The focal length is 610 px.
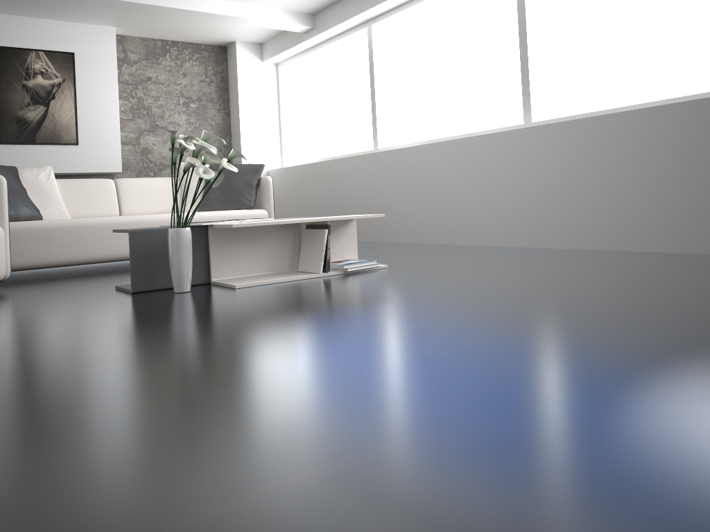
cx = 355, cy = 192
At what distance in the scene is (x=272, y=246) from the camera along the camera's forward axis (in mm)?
3433

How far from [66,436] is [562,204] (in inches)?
144

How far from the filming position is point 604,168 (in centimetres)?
391

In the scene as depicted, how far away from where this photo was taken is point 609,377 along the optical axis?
1.26 m

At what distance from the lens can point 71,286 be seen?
347 cm

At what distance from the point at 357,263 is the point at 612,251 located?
1674mm

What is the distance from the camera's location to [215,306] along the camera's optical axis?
246cm

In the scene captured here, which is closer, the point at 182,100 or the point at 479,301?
the point at 479,301

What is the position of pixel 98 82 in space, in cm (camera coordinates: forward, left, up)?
(671, 282, 122)

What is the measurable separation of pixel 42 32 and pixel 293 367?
20.4ft

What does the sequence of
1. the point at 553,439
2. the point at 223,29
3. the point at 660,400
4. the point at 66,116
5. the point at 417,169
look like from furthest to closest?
the point at 223,29, the point at 66,116, the point at 417,169, the point at 660,400, the point at 553,439

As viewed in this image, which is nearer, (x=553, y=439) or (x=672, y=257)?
(x=553, y=439)

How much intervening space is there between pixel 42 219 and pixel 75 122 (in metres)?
2.39

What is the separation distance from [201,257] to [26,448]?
7.21 feet

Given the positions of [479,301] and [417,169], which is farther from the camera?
[417,169]

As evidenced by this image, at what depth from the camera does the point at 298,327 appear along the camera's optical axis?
1.95 metres

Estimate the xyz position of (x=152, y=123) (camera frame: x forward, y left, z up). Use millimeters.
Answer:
(7301, 2425, 828)

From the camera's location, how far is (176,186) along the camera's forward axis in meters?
2.89

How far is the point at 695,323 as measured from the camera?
1.71m

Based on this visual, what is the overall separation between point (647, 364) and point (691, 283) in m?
1.28

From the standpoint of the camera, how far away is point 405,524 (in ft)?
2.40

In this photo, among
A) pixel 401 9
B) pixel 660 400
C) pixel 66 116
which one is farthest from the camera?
pixel 66 116

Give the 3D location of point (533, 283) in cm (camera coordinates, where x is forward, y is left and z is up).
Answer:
(263, -77, -39)
